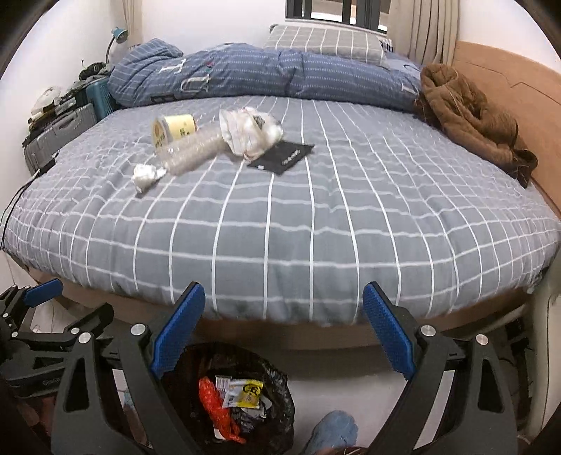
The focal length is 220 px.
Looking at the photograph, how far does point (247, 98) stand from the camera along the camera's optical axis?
0.75m

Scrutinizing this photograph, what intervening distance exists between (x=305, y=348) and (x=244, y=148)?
0.36m

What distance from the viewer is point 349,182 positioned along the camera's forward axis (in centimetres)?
29.2

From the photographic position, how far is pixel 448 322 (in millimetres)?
331

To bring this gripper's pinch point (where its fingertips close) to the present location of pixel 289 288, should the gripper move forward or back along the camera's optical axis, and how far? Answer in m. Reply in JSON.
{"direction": "forward", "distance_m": 0.068}

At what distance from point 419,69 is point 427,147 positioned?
845 millimetres

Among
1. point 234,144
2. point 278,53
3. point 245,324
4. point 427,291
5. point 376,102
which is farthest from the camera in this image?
point 376,102

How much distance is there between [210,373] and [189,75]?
3.603 feet

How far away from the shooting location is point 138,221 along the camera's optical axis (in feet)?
0.70

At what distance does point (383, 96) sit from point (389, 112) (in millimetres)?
87

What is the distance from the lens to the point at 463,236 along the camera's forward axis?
0.723 feet

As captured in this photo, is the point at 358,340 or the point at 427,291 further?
the point at 358,340

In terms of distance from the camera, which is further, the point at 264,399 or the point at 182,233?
the point at 264,399

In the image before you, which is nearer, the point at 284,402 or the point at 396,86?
the point at 284,402

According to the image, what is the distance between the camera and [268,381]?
0.32m

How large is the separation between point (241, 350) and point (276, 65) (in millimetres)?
940

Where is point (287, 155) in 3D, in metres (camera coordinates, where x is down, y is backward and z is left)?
(-0.118, -0.337, -0.002)

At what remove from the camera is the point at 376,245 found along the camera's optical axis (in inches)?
8.44

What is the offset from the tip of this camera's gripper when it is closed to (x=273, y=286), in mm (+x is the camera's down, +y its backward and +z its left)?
(18, -69, 13)

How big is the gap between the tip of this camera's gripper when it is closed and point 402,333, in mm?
76

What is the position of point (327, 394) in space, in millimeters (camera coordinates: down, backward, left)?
(477, -474, -120)

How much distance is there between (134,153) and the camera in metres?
0.35

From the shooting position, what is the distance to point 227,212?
0.736 ft

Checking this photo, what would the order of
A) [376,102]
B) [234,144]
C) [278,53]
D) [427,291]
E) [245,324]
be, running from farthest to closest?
[376,102] → [278,53] → [234,144] → [245,324] → [427,291]

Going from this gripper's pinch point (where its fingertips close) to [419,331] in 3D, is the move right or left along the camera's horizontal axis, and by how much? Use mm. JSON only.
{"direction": "right", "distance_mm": 50}

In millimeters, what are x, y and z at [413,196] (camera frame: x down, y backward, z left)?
(-48, -286, -194)

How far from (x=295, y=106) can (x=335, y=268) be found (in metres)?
0.67
